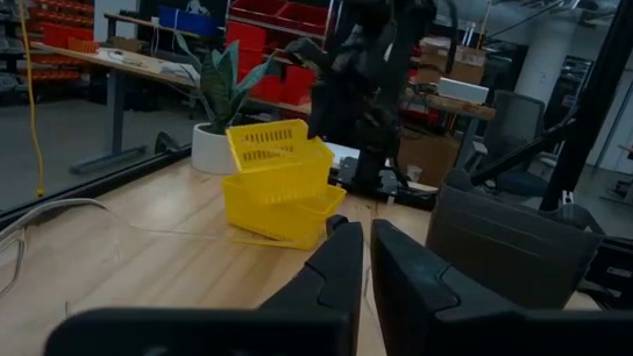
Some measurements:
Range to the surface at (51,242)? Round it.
Approx. 16 in
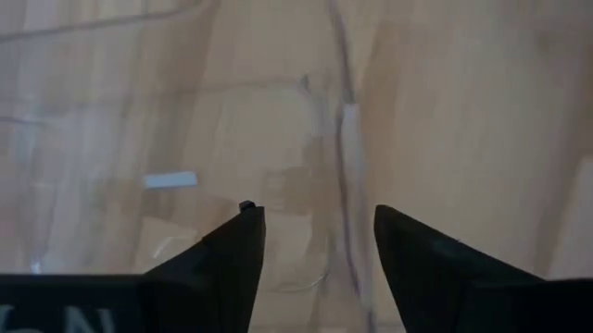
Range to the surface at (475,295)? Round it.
Approx. 2 in
